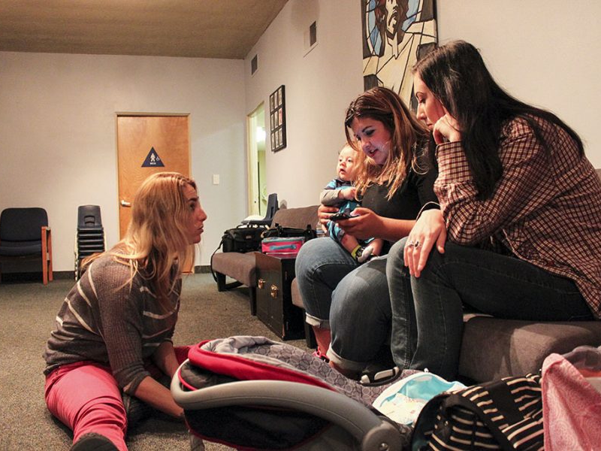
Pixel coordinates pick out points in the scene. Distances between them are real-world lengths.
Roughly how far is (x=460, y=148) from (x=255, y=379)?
29.5 inches

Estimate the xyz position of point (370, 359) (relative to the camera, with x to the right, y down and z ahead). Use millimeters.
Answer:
(223, 425, 1789)

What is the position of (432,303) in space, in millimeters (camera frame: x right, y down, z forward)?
(314, 185, 1347)

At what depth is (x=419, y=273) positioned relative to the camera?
1.34 meters

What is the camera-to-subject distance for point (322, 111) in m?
4.42

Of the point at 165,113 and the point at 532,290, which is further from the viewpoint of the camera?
the point at 165,113

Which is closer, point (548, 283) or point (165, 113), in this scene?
point (548, 283)

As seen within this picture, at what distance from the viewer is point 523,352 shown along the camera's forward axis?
118 centimetres

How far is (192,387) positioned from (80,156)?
6458mm

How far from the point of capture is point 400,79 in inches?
122

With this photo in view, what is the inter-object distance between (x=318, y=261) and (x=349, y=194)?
11.2 inches

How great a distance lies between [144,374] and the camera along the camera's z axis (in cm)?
168

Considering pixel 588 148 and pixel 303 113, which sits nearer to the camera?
pixel 588 148

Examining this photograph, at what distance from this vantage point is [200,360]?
1.06 m

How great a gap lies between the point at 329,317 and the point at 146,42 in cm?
543

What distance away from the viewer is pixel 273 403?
3.16ft

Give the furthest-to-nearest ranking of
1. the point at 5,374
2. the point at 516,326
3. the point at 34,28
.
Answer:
the point at 34,28 > the point at 5,374 > the point at 516,326

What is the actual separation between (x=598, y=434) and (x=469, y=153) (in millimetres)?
666

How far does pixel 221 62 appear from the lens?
7290 millimetres

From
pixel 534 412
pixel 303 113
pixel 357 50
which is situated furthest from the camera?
pixel 303 113

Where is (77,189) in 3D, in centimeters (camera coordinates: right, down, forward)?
(-274, -44, 689)

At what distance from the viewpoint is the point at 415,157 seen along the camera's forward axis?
1921 millimetres

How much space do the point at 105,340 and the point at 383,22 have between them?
2452 millimetres
